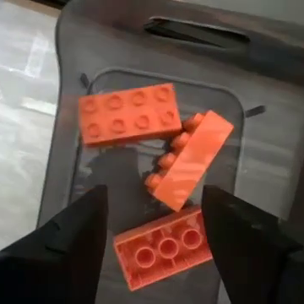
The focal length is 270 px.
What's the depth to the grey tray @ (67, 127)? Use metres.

0.199

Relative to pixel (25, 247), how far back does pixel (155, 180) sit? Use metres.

0.116

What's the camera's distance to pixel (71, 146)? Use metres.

0.199

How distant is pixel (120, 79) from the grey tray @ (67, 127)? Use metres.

0.054

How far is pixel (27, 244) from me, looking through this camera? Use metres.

0.059

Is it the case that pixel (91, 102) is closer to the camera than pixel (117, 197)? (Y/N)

Y

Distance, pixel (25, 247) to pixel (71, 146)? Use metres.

0.147

